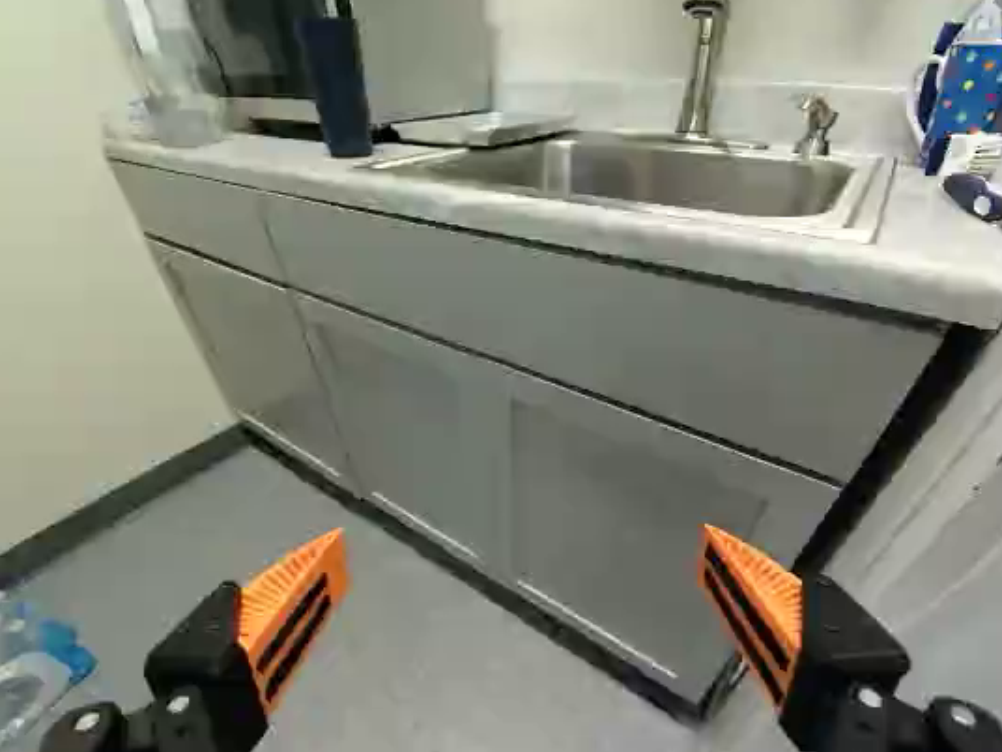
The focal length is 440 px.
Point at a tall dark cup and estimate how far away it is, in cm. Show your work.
Location: (331, 86)
Opposite edges: (312, 91), (363, 82)
Apparent span = sqrt((363 - 312)**2 + (91 - 82)**2) = 52 px
Actual span ~ 7.4 cm
Distance from the camera = focal length * actual span / apparent span = 440 * 7.4 / 52 = 62.6 cm
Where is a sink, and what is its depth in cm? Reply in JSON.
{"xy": [655, 171], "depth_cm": 76.3}
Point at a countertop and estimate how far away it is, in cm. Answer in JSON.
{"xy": [933, 255], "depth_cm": 31.3}
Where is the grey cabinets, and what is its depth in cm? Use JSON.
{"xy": [402, 395], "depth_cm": 76.7}
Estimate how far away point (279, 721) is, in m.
0.795
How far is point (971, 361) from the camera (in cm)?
31.9
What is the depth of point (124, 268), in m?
1.013
